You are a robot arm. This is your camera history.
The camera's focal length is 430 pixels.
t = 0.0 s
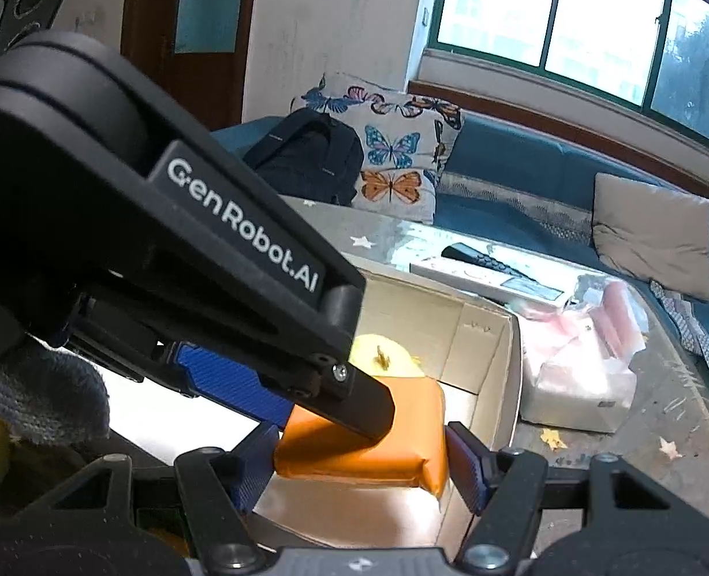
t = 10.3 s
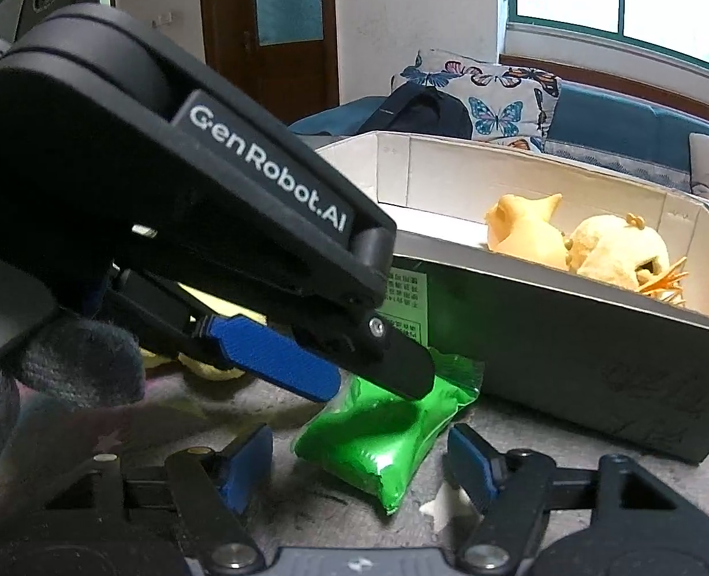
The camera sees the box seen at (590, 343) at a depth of 141 millimetres.
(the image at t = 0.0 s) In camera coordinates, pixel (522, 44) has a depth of 2067 millimetres.
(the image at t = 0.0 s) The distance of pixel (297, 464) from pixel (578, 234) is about 1801 millimetres.
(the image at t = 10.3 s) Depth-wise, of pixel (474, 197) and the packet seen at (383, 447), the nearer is the packet seen at (383, 447).
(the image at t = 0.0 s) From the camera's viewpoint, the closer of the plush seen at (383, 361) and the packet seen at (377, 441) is the packet.
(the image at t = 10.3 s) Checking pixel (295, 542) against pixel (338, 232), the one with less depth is pixel (338, 232).
